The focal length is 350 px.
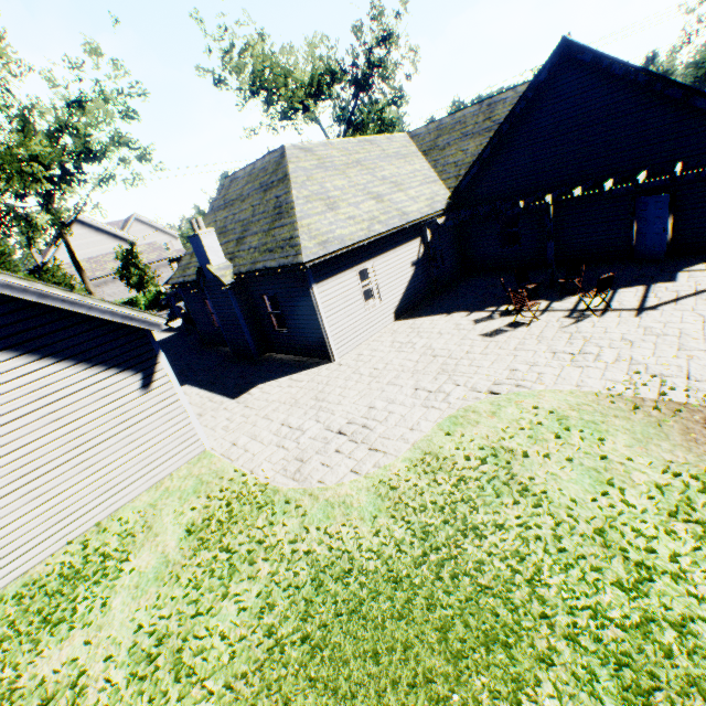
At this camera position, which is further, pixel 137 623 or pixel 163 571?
pixel 163 571

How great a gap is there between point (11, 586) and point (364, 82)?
38.4m

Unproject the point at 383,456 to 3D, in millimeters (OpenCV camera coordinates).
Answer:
(598, 2034, 6961)

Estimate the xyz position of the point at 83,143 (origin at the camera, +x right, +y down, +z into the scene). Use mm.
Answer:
(-16547, -12825, 21656)

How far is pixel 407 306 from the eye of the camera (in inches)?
586

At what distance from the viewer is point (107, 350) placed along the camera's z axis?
730cm

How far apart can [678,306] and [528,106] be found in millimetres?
9501

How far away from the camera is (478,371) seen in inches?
353

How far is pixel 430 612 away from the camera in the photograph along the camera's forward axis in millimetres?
4148

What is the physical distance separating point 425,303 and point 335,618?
12696mm

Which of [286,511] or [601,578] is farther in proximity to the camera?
[286,511]

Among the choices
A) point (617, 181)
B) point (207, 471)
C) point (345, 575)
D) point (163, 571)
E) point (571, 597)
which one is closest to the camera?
point (571, 597)

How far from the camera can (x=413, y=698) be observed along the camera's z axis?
347 cm

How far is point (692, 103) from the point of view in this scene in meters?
10.7

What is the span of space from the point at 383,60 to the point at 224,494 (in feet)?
124

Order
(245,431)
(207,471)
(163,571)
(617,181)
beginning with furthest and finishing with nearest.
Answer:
(617,181) → (245,431) → (207,471) → (163,571)

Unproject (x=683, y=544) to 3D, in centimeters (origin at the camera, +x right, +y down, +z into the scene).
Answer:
(386, 224, 413)

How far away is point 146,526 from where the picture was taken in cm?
691

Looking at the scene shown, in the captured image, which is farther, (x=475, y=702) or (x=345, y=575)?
(x=345, y=575)

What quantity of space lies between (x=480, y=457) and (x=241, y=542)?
14.0 feet

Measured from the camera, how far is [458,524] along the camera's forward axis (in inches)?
203

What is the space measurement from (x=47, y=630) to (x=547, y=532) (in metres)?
7.47

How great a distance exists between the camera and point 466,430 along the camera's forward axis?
276 inches
